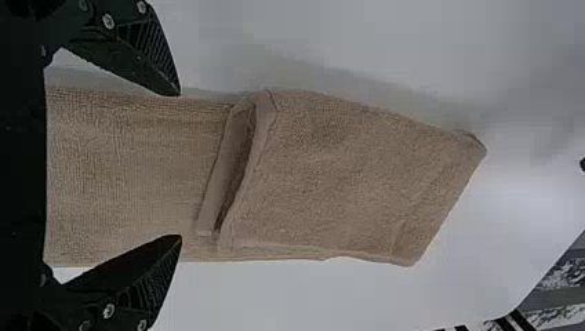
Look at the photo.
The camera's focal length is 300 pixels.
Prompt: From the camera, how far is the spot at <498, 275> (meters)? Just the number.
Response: 0.488

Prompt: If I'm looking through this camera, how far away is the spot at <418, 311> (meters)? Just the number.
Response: 0.482

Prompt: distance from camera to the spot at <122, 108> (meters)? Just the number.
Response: 0.205

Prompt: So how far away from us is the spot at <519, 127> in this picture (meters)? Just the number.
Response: 0.320

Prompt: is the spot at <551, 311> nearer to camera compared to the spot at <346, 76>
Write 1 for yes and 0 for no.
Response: 0

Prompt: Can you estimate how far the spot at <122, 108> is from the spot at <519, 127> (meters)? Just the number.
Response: 0.378

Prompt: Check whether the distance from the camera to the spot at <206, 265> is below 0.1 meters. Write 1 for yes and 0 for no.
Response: 0

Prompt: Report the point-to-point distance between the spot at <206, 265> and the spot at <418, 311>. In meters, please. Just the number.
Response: 0.363

